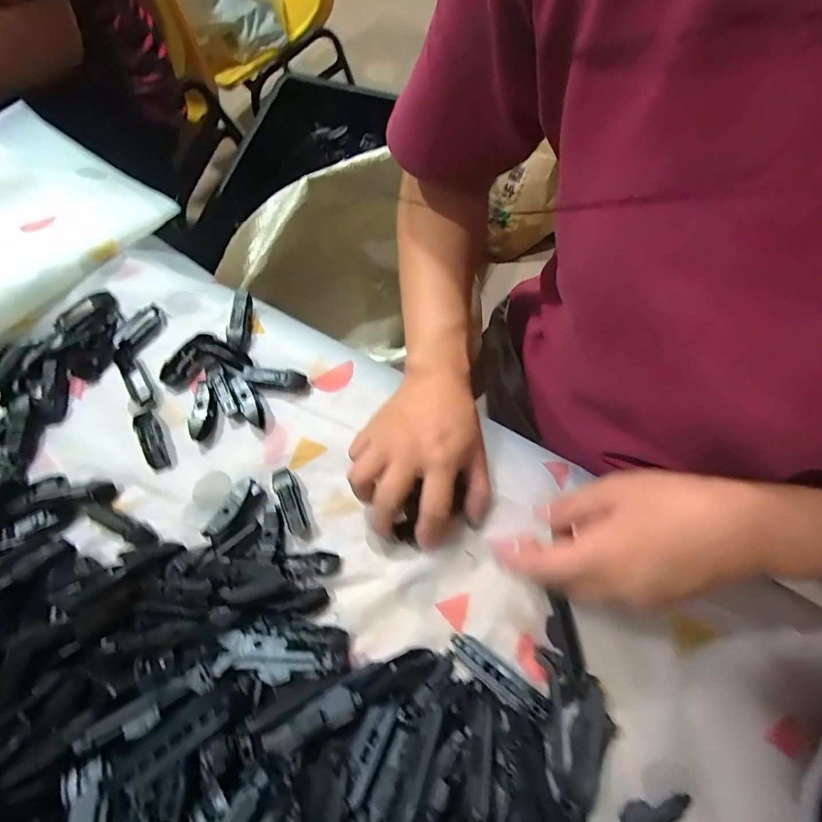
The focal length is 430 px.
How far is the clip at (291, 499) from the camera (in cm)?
33.8
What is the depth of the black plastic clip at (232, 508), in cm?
33.4
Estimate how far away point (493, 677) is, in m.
0.29
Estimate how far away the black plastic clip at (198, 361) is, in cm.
37.9
